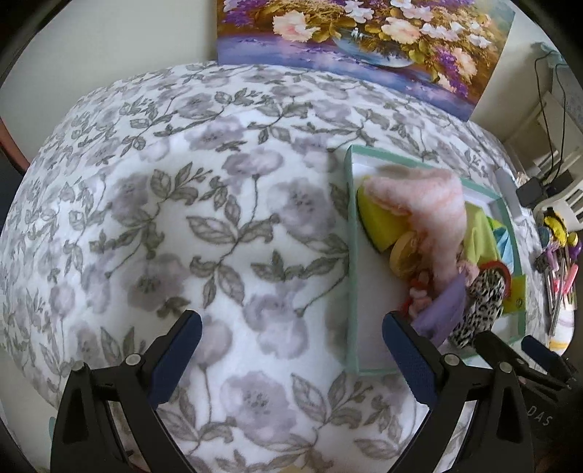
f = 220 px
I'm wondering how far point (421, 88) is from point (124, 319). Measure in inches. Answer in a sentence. Going straight from point (124, 319) to point (421, 88) covers 24.7 inches.
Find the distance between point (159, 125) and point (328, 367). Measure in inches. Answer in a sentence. In the real scene, point (159, 125) and point (328, 367) are separated by 15.1 inches, point to point.
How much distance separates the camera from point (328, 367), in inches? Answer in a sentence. The picture puts point (328, 367) at a depth of 6.9 inches.
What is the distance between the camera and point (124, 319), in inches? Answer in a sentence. The range from the camera to point (124, 319) is 6.7 inches.
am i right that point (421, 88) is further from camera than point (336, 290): yes
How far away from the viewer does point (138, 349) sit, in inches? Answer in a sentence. The scene depth at point (138, 349) is 6.4 inches.
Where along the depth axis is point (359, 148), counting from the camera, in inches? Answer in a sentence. The z-distance from the camera to point (359, 148) is 8.9 inches.
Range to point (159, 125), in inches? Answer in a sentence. Point (159, 125) appears at a camera distance of 10.1 inches.
